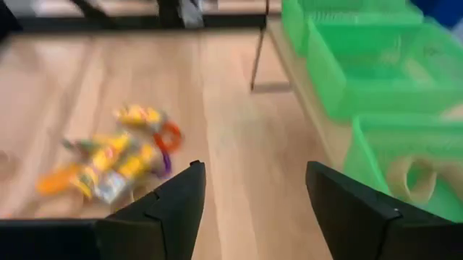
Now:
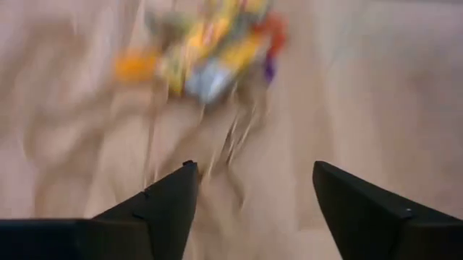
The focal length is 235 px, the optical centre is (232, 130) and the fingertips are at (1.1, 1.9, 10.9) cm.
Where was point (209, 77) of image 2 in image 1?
[112, 183]
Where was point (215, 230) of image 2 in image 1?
out of view
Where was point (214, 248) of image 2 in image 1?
out of view
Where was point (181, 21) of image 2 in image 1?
[93, 141]
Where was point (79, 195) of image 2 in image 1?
out of view
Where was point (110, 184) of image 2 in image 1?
out of view
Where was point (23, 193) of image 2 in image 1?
out of view
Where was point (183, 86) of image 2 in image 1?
[92, 192]
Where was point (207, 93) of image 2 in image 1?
[110, 196]
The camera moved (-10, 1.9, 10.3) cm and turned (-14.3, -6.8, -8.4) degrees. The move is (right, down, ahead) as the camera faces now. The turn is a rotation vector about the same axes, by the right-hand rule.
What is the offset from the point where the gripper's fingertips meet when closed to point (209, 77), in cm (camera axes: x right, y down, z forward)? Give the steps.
In image 1: (112, 183)
Lens distortion: small
Corrected for the turn = (112, 183) rotated by (14.3, 6.8, 8.4) degrees = (145, 108)
Parallax in x = 145 - 209 = -64 px
Pixels from centre = 145 - 232 = -87 px
Depth = (focal length * move right - pixels from centre * move ahead) / parallax = (235 * (-10) - (-87) * 10.3) / (-64) = (-2350 - (-896.1)) / (-64) = -1453.9 / (-64) = 22.7 cm
Right of the camera = (x - centre x) * depth / focal length = (209 - 232) * 22.7 / 235 = -2.2 cm
Down from the camera = (y - centre y) * depth / focal length = (77 - 130) * 22.7 / 235 = -5.1 cm
From the fingertips = (right, down, depth) - fingertips = (-2.2, -5.1, 22.7) - (1.1, 1.9, 10.9) = (-3.3, -7.0, 11.8) cm
Between the fingers? no
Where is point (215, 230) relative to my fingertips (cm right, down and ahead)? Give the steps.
In image 1: out of view, so can't triangulate
Estimated depth: about 19.6 cm
Right of the camera = (x - centre x) * depth / focal length = (215 - 232) * 19.6 / 235 = -1.4 cm
Down from the camera = (y - centre y) * depth / focal length = (230 - 130) * 19.6 / 235 = 8.3 cm
From the fingertips = (right, down, depth) - fingertips = (-1.4, 8.3, 19.6) - (1.1, 1.9, 10.9) = (-2.5, 6.4, 8.7) cm
Between the fingers? no
